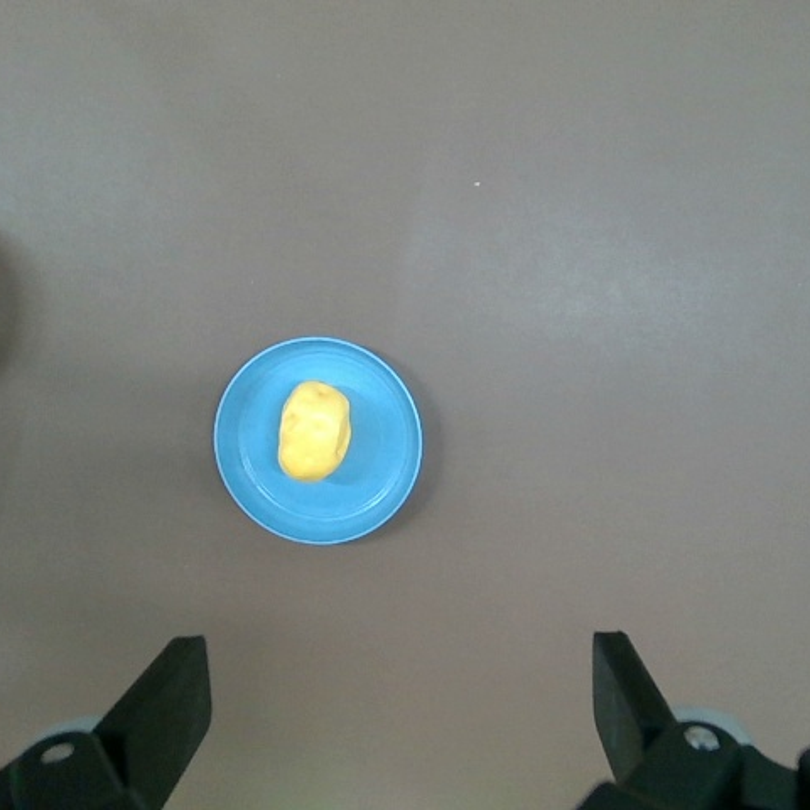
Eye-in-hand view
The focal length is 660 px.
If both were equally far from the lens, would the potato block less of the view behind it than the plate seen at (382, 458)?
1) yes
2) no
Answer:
1) yes
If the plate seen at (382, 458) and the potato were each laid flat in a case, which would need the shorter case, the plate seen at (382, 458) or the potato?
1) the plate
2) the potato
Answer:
2) the potato
